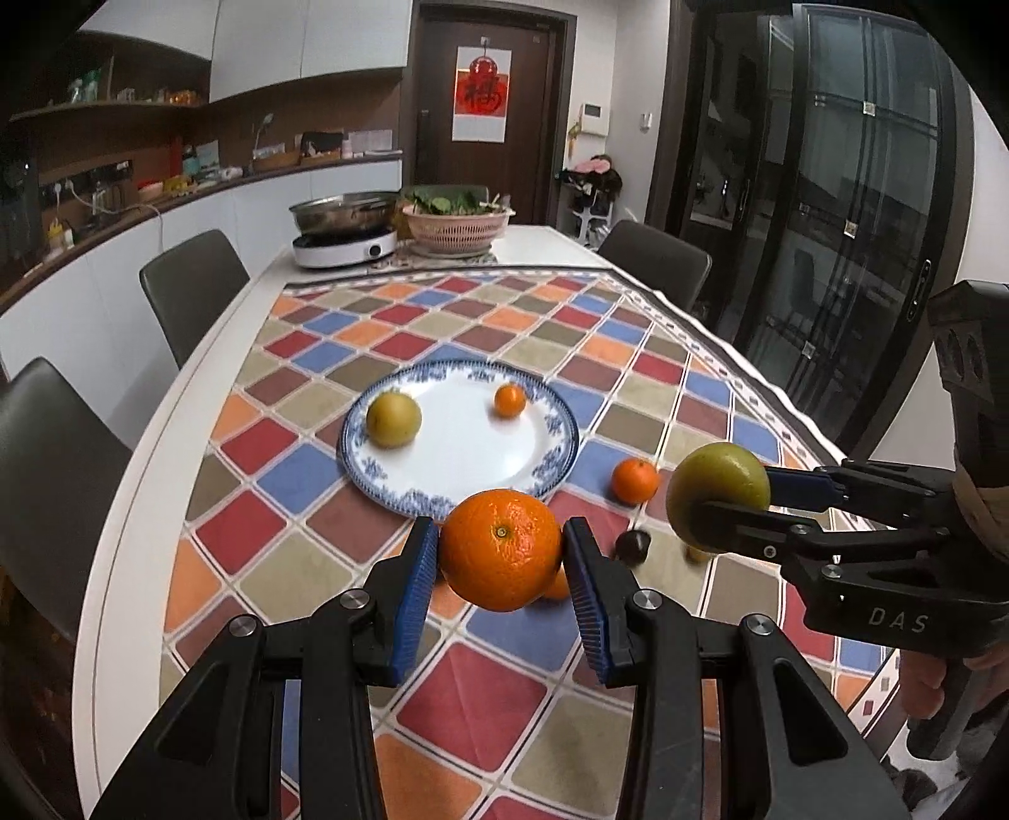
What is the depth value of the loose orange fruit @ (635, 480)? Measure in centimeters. 29.4 centimeters.
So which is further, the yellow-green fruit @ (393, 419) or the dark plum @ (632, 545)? The yellow-green fruit.
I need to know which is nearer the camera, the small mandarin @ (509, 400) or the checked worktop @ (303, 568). The checked worktop.
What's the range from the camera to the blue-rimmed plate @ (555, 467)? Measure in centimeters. 32.1 centimeters.
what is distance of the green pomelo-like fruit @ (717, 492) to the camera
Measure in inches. 5.3 inches.
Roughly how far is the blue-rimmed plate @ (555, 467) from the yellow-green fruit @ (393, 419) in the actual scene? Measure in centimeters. 14.1 centimeters.
